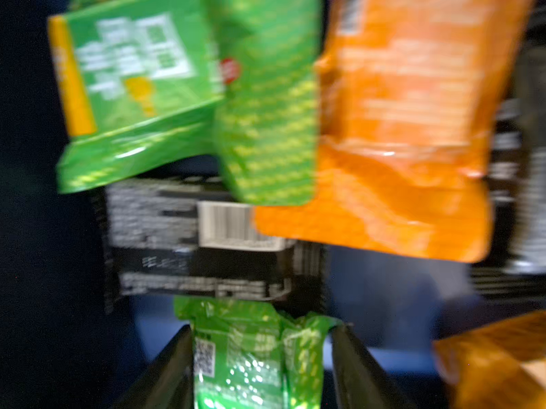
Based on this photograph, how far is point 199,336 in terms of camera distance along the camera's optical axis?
85 millimetres

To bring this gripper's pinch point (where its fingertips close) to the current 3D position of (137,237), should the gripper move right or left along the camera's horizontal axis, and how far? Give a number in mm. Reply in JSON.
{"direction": "left", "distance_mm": 40}

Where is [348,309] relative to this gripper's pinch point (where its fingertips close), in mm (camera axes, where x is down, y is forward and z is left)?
(-11, 1, -36)

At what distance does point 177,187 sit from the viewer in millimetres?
71

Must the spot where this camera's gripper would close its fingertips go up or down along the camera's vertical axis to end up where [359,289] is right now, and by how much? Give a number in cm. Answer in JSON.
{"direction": "up", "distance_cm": 2.0}

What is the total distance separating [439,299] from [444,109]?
0.220 ft

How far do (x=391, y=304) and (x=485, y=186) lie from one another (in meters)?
0.050

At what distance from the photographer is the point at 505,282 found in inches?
3.07

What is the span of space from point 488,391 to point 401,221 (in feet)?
0.203

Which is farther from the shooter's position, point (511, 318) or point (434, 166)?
point (511, 318)

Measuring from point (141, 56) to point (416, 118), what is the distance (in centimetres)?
7.3

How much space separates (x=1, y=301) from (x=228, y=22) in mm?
91

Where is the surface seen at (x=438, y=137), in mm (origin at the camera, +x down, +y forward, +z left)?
(-17, 65, -44)

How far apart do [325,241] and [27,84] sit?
0.315ft

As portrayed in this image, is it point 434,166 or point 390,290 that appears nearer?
point 434,166

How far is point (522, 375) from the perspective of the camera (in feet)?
0.241

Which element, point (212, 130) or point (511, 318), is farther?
point (511, 318)

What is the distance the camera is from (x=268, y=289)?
0.080 metres

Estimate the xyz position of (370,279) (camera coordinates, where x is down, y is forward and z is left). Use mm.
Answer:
(28, 92, -38)

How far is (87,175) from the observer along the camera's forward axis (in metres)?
0.062

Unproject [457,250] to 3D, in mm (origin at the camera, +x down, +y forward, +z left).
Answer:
(13, 72, -55)

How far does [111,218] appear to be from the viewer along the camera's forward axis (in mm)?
74

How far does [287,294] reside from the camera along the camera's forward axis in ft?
0.268

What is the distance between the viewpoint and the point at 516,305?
0.300ft

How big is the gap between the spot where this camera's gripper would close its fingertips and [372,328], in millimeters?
46
